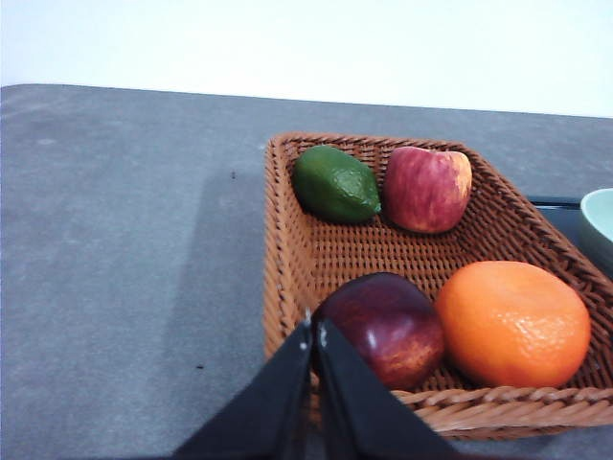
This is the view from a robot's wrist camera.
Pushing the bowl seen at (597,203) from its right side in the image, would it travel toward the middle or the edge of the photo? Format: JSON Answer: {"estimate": "the middle"}
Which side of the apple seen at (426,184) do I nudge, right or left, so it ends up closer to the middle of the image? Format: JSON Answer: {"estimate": "right"}
